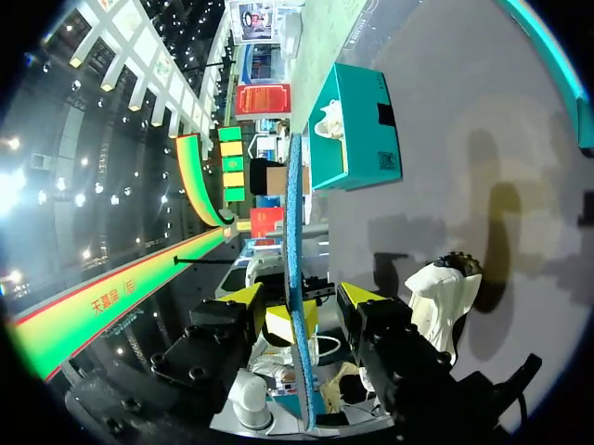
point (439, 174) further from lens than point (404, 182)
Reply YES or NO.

NO

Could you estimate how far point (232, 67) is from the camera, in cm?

686.5

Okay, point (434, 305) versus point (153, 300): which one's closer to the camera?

point (434, 305)

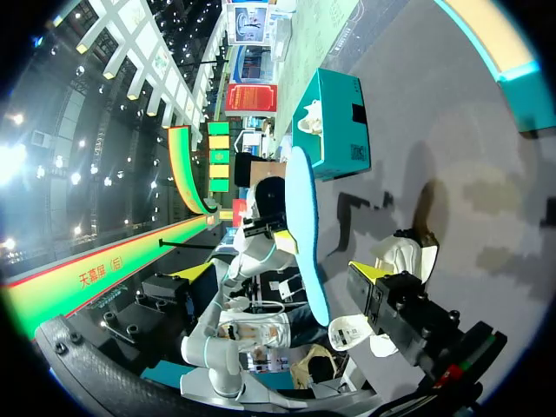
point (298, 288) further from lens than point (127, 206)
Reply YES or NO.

NO

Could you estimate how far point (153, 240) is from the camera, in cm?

579.9

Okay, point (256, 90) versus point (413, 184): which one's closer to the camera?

point (413, 184)

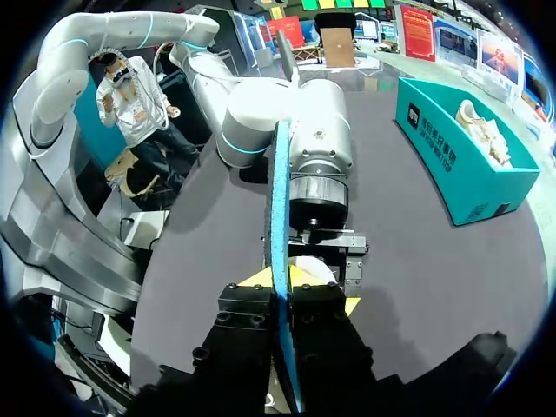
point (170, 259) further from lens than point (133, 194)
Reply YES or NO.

NO

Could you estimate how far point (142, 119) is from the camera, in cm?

90.9

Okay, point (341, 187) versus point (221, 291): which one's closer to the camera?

point (341, 187)

